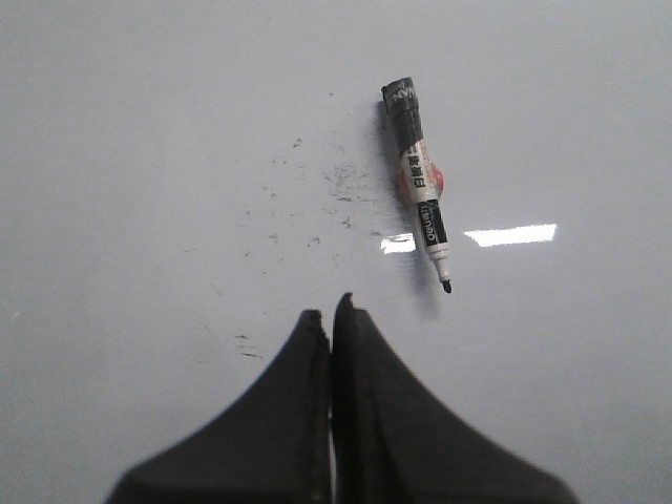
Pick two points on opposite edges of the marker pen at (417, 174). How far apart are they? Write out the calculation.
Actual span ≈ 13.1 cm
Edge pixels: (390, 84), (450, 279)
Span in pixels = √((450 - 390)² + (279 - 84)²) = 204 px
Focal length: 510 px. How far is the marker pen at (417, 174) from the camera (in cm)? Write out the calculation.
Distance from the camera = focal length × actual span / span in pixels = 510 × 13.1 / 204 = 32.8 cm
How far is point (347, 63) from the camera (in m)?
0.361
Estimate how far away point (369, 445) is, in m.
0.072
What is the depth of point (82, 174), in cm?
36.2
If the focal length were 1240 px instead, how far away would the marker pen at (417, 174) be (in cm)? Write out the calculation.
Distance from the camera = focal length × actual span / span in pixels = 1240 × 13.1 / 204 = 79.6 cm
